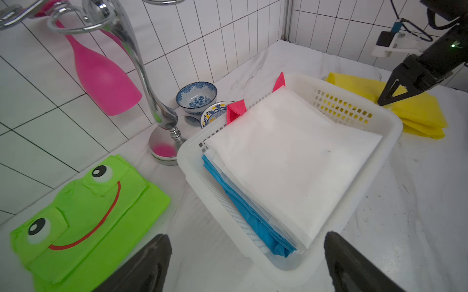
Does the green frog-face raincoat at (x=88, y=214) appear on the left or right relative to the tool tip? left
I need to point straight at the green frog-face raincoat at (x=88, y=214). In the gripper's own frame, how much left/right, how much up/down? left: 295 millimetres / down: 167 millimetres
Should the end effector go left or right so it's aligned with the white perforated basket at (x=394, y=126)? right
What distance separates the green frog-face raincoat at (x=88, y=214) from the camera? about 318 millimetres
